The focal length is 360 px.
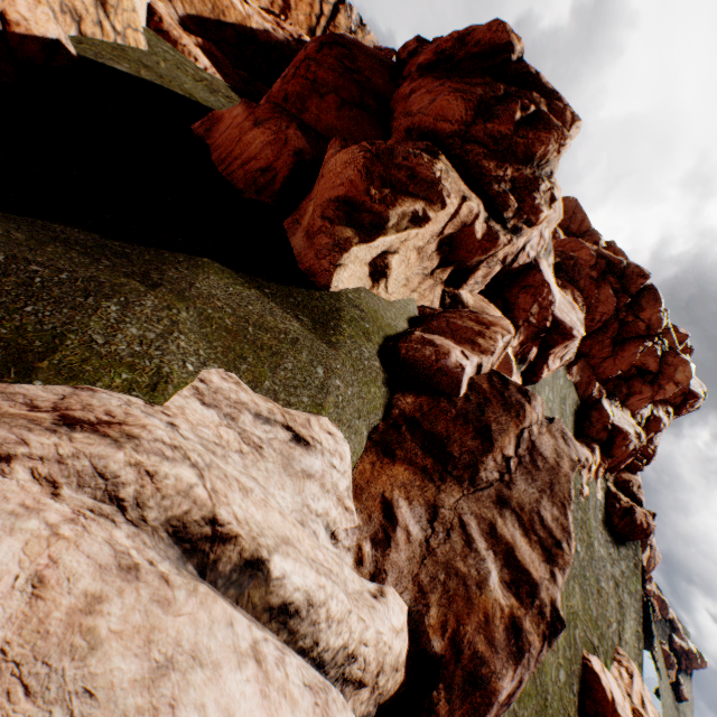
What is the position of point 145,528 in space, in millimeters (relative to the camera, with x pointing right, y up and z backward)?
(-1205, -958, -2023)

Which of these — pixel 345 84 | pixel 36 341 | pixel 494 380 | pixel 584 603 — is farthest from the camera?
pixel 584 603

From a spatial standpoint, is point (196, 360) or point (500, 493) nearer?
point (196, 360)

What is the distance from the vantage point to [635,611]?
41.4 metres

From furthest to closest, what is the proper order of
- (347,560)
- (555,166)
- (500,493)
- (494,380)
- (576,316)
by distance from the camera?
(576,316) > (555,166) > (494,380) > (500,493) > (347,560)

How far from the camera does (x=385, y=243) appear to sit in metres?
6.72

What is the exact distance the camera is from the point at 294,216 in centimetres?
872

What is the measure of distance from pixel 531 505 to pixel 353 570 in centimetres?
300

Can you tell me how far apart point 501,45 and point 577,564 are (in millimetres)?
42402

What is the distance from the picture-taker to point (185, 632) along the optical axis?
1561 millimetres

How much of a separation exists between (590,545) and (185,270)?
158ft

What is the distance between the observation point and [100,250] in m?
4.63

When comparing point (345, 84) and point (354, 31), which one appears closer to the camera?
point (345, 84)

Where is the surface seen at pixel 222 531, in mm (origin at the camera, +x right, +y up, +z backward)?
(-849, -1080, -2236)

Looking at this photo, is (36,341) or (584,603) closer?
(36,341)

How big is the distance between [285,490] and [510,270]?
736 inches

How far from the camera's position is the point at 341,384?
15.0 feet

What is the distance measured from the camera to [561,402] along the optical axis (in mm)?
38219

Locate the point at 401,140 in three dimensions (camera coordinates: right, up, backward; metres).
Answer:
(1.10, 5.53, -9.10)

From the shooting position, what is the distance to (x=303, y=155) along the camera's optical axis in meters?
10.1

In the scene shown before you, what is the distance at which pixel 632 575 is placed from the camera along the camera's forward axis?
142ft

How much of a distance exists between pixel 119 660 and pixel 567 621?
41.4 metres

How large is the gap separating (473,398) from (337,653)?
13.4ft
